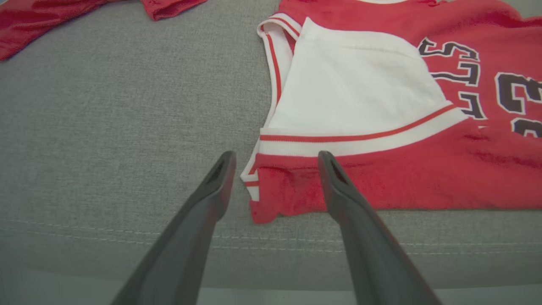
Does the spot at pixel 251,86 fall at a range of less than 80 millimeters from the camera? Write 1 for yes and 0 for no.
Answer: 0
What's the spatial distance between the spot at pixel 441,65 and the spot at pixel 251,86 in millimeters?
Answer: 174 millimeters
Which is closer to the camera if you compare the spot at pixel 79,137 and the spot at pixel 80,25?
Answer: the spot at pixel 79,137
Which object, the spot at pixel 405,186 or the spot at pixel 441,65, has more distance to the camera?
Answer: the spot at pixel 441,65
Say the depth of the spot at pixel 249,38. Give it in millimeters.
Answer: 192 millimeters
At what distance from the camera does the spot at pixel 287,31 appear in millimeters?
Answer: 189 millimeters
need distance the spot at pixel 79,137 to the spot at pixel 405,186
Give it in millimeters.
Answer: 238 millimeters
